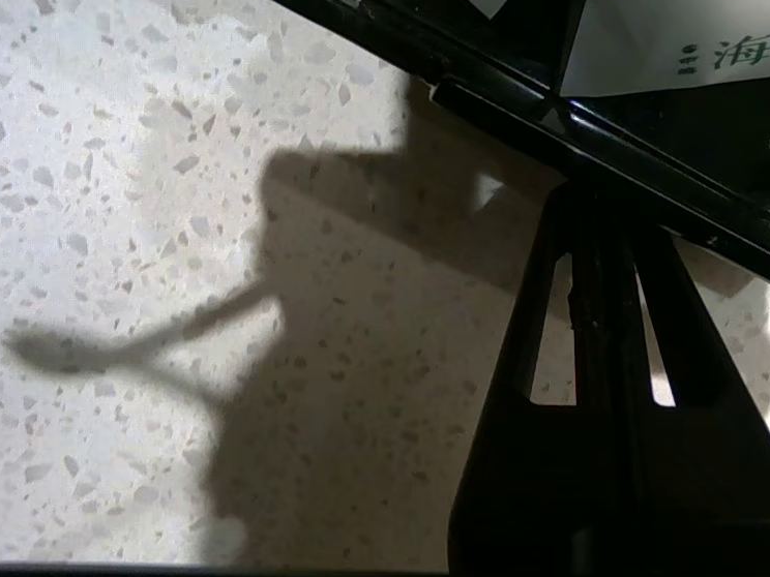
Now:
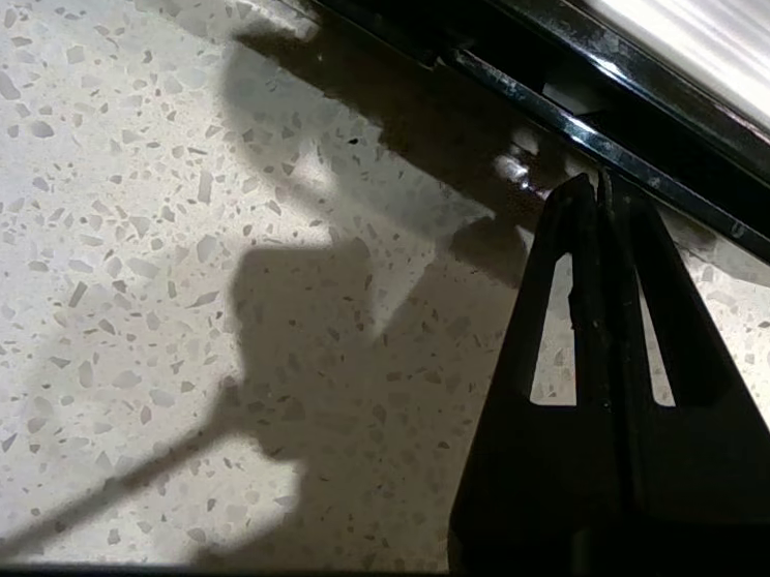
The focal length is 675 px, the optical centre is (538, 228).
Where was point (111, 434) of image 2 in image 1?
[311, 117]
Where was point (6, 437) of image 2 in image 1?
[205, 120]
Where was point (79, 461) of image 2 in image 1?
[281, 147]
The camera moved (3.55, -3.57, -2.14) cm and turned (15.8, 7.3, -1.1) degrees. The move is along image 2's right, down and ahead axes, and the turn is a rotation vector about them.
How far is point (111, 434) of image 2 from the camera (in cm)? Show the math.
Same point in image 1: (311, 117)
Lens distortion: small
Corrected for the turn = (311, 117) rotated by (-15.8, -7.3, 1.1) degrees = (213, 298)
Disparity in y = 298 - 434 = -136 px
Pixels from centre = 298 - 228 = 70 px
Depth = (focal length · move down - pixels from centre · move ahead) / disparity = (675 · (-3.57) - 70 · (-2.14)) / (-136) = (-2409.75 - (-149.8)) / (-136) = -2259.95 / (-136) = 16.6 cm
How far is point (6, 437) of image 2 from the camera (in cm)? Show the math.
Same point in image 1: (205, 120)
Lens distortion: small
Corrected for the turn = (205, 120) rotated by (-15.8, -7.3, 1.1) degrees = (94, 299)
Disparity in y = 299 - 437 = -138 px
Pixels from centre = 299 - 228 = 71 px
Depth = (focal length · move down - pixels from centre · move ahead) / disparity = (675 · (-3.57) - 71 · (-2.14)) / (-138) = (-2409.75 - (-151.94)) / (-138) = -2257.81 / (-138) = 16.4 cm
